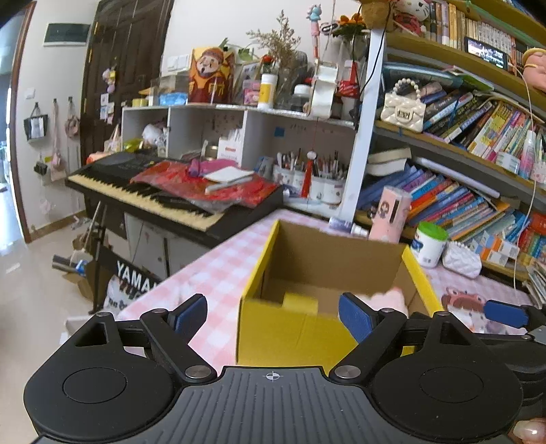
**Work out whether the point at (455, 119) or the point at (408, 289) is the more distant one.
[A] the point at (408, 289)
[B] the point at (455, 119)**
B

**I want the one farther from the camera, the point at (484, 152) or the point at (129, 141).
[A] the point at (129, 141)
[B] the point at (484, 152)**
A

**From where this photo was taken, how far away is the point at (75, 121)?
[A] 1595mm
[B] 995mm
[C] 2557mm
[D] 4098mm**
A

**What distance separates the point at (436, 137) from the camera?
[A] 321mm
[B] 1094mm
[C] 593mm
[D] 174mm**
C

**Give the depth of the point at (70, 228) relative to the camera.
[A] 1841mm
[B] 1239mm**
A

